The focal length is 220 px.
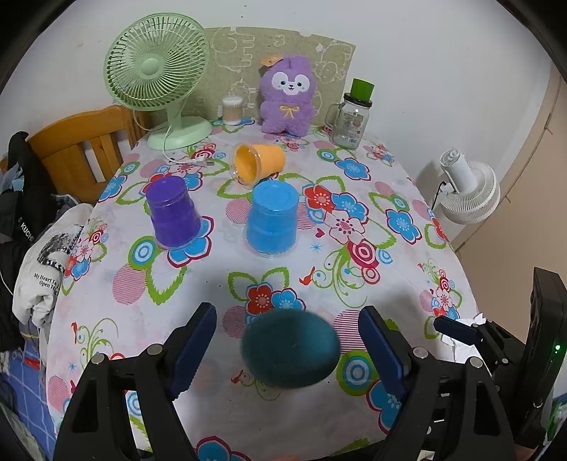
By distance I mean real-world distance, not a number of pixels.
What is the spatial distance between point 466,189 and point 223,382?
0.887 meters

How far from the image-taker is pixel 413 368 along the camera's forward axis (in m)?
0.066

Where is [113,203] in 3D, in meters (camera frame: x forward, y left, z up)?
(0.302, 0.315, 0.082)

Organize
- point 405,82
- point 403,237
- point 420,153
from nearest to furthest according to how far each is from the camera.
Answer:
point 403,237 → point 405,82 → point 420,153

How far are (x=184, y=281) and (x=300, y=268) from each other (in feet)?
0.489

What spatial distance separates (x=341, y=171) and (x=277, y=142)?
169mm

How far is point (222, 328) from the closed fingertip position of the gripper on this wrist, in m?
0.127

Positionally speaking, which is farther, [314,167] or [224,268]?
[314,167]

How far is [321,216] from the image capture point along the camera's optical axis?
1.121 feet

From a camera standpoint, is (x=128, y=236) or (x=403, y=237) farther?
(x=403, y=237)

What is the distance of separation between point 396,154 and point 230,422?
0.869 m

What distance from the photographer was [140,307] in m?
0.216

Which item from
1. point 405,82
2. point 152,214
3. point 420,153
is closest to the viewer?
point 152,214

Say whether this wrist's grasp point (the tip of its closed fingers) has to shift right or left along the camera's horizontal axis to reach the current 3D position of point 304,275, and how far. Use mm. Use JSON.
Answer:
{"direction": "right", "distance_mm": 25}

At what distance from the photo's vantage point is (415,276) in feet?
0.976

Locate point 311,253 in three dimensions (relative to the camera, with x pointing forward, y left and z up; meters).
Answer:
(0.298, -0.035, -0.007)

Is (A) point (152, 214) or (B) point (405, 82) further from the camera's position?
(B) point (405, 82)

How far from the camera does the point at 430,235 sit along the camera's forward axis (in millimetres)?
363

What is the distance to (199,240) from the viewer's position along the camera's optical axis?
28.5 centimetres

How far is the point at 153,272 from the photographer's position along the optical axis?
245 millimetres

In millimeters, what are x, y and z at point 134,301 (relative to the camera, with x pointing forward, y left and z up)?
(217, 187, -67)

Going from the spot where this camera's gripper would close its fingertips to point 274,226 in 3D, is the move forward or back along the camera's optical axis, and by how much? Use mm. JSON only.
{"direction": "forward", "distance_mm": 113}

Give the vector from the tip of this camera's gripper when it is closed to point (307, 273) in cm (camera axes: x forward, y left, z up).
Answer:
(14.7, -2.8, 0.1)

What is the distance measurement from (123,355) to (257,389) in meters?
0.160

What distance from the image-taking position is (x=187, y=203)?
0.248 m

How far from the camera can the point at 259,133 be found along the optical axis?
492 millimetres

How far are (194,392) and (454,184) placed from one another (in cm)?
90.3
